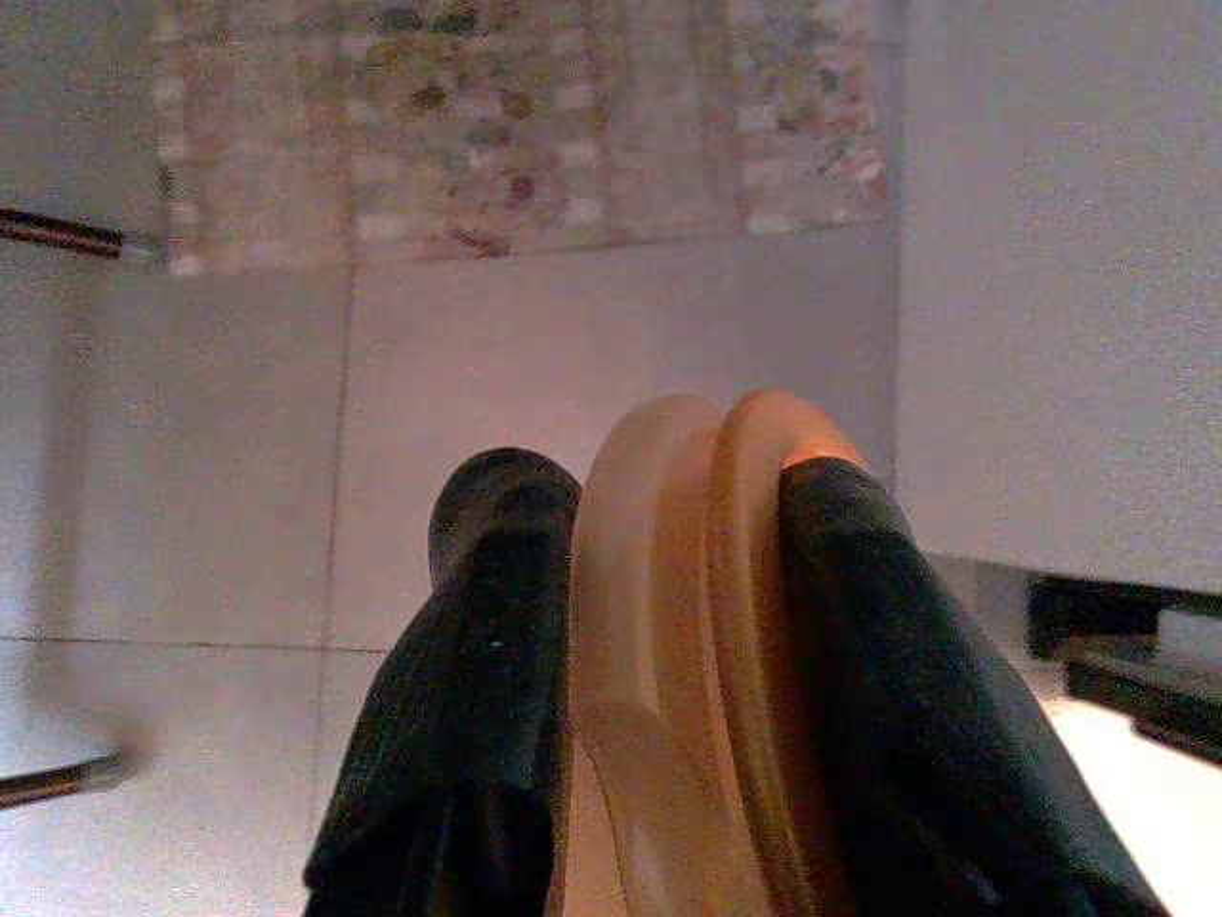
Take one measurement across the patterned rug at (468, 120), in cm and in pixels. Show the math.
True size ≈ 60.6 cm
Edge pixels: (159, 138), (868, 97)
Size in the image = √((868 - 159)² + (138 - 97)²) = 710 px
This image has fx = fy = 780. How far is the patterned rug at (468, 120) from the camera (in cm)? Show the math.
Distance = focal length × true size / size in the image = 780 × 60.6 / 710 = 66.6 cm
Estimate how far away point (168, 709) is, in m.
0.591
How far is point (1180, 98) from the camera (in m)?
0.402
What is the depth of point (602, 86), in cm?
66.7
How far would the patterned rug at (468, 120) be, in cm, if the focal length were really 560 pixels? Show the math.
Distance = focal length × true size / size in the image = 560 × 60.6 / 710 = 47.8 cm
